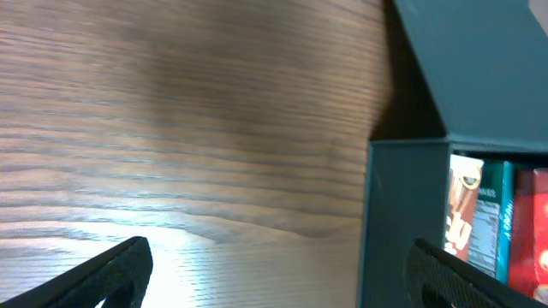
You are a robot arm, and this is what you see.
dist the spot at (338, 54) to the spot at (497, 285)? In millimetres, please. Tell me briefly. It comes to 209 millimetres.
Say the depth of the spot at (291, 128). In millimetres, please. Tell me briefly. Maybe 226 millimetres.
Depth of the spot at (338, 54) from the viewer? In millimetres, please. Tell me briefly. Roughly 237 millimetres.
Give me the direct distance from the spot at (291, 128) to the spot at (181, 50). In millimetres, please. Tell me briefly. About 101 millimetres, straight-line.
What's the distance to the spot at (189, 68) from the camera position? In millimetres, please. Tell me briefly. I'd say 200 millimetres.
